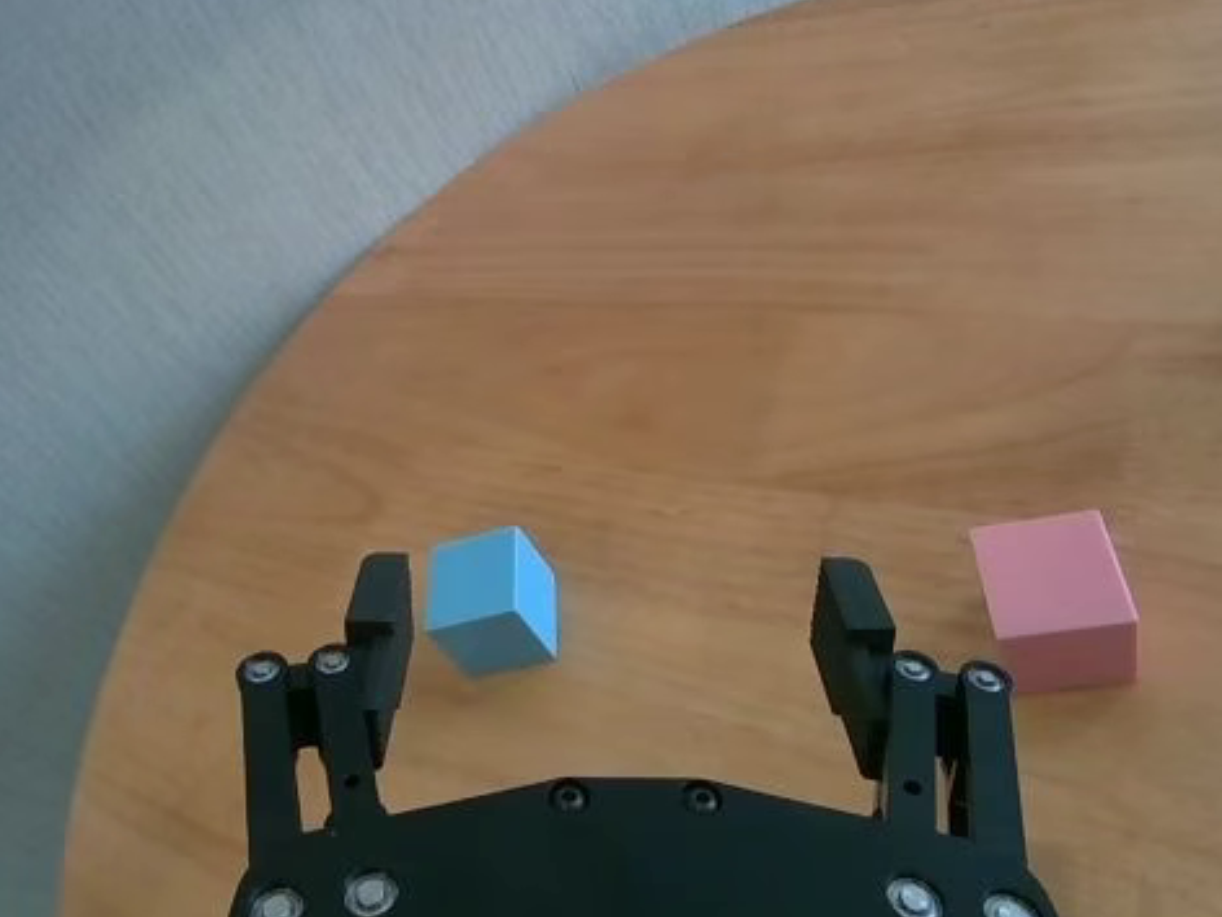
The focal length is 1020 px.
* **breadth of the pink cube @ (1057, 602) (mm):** 31
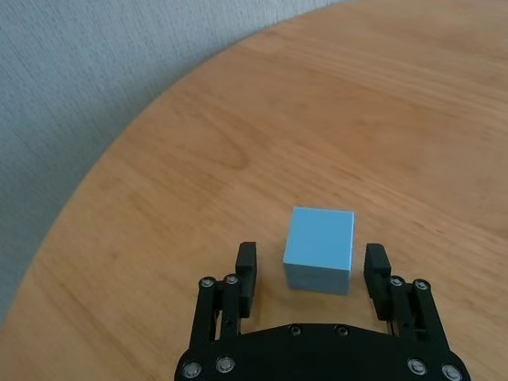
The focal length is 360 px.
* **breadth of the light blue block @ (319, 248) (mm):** 30
